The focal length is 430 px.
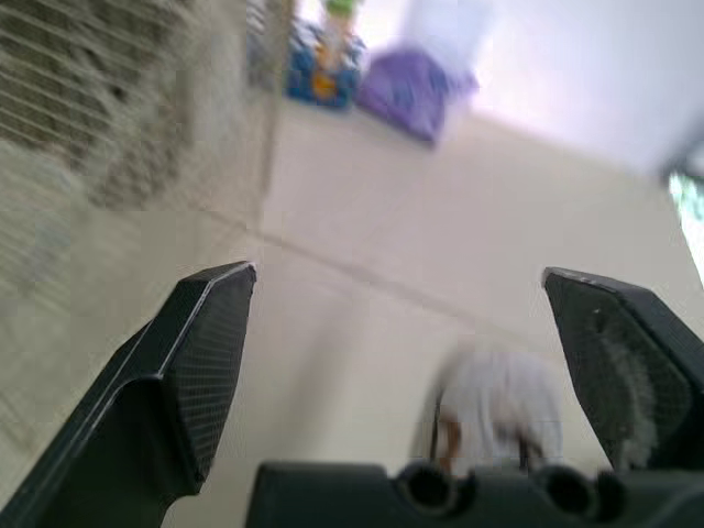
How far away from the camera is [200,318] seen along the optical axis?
70 mm

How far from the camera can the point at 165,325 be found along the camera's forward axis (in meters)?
0.07

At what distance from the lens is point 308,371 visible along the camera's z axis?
0.873 feet

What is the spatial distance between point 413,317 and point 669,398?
0.26m

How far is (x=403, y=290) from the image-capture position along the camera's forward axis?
331 millimetres

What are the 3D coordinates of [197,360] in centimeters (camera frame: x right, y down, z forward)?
(-2.5, 1.6, 6.8)

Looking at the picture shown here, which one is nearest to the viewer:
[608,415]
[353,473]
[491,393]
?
[353,473]

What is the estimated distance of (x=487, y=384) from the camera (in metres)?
0.28

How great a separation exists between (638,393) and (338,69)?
1.562ft

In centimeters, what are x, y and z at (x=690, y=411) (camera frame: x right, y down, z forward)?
(4.6, 2.1, 5.7)

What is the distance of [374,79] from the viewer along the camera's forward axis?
0.48 m

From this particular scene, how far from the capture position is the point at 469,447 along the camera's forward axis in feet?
0.82

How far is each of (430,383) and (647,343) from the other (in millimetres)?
224

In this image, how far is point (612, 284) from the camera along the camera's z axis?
0.253 ft

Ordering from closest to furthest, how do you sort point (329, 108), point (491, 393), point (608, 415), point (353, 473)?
point (353, 473)
point (608, 415)
point (491, 393)
point (329, 108)

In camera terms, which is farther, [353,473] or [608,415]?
[608,415]

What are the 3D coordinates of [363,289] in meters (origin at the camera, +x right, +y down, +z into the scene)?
(0.009, 0.023, 0.323)

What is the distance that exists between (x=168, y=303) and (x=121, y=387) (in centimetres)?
1.7

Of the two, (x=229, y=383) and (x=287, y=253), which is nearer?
(x=229, y=383)

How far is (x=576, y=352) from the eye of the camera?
0.09 meters

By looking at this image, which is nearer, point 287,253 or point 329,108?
point 287,253

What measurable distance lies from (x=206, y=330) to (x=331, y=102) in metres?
0.46

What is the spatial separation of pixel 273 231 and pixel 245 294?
0.812 ft
